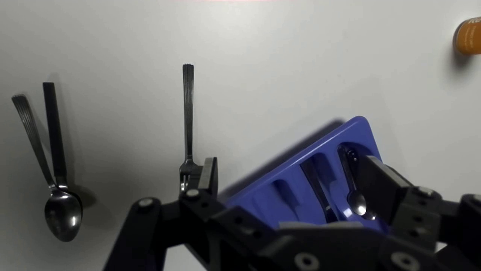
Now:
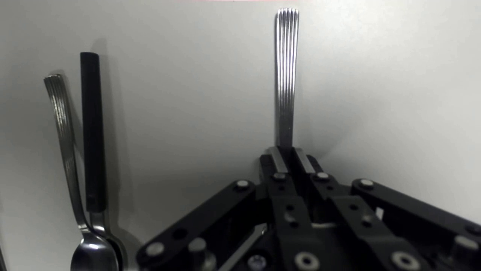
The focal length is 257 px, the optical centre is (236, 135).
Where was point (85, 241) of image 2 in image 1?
[54, 195]
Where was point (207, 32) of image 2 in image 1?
[125, 71]
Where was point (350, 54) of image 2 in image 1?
[198, 82]
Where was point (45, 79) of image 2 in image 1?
[12, 98]
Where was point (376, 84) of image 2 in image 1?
[211, 96]
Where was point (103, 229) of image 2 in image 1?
[66, 186]
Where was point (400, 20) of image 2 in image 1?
[218, 68]
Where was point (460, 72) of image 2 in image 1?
[243, 90]
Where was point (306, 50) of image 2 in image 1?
[178, 80]
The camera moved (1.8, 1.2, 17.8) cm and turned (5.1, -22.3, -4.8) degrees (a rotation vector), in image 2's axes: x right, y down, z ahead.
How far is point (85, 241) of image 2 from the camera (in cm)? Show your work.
Same point in image 1: (54, 195)
Lens distortion: small
With the camera's turn undone = (54, 195) rotated by (-5.1, 22.3, 4.8) degrees = (170, 198)
Parallax in x = 170 - 85 = 85 px
Pixels from centre = 170 - 236 = -66 px
Depth = (focal length · move right - pixels from centre · move ahead) / parallax = (257 · 1.8 - (-66) · 17.8) / 85 = (462.6 - (-1174.8)) / 85 = 1637.4 / 85 = 19.3 cm
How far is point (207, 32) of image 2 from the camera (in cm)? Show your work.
Same point in image 1: (125, 71)
Lens distortion: small
With the camera's turn undone = (125, 71) rotated by (-5.1, 22.3, 4.8) degrees = (236, 95)
Parallax in y = 95 - 32 = 63 px
Pixels from centre = 95 - 135 = -40 px
Depth = (focal length · move down - pixels from centre · move ahead) / parallax = (257 · 1.2 - (-40) · 17.8) / 63 = (308.4 - (-712)) / 63 = 1020.4 / 63 = 16.2 cm
